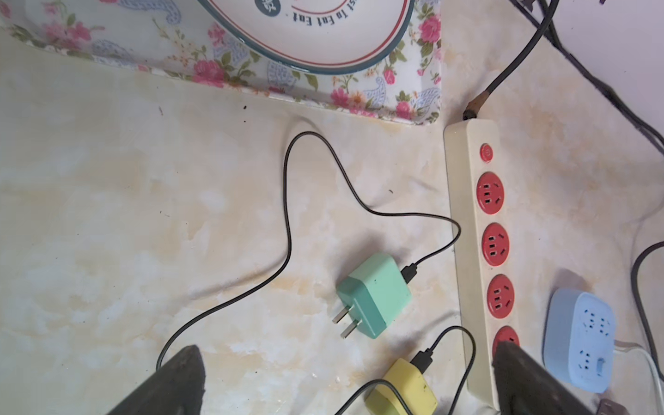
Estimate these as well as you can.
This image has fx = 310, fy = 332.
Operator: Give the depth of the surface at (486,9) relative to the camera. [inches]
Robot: 13.3 inches
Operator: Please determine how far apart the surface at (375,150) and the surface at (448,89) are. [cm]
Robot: 11.2 centimetres
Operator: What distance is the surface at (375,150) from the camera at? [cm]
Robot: 26.5 centimetres
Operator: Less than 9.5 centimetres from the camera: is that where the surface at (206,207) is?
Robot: no
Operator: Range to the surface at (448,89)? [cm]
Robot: 30.6 centimetres
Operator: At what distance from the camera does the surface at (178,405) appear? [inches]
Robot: 3.4 inches
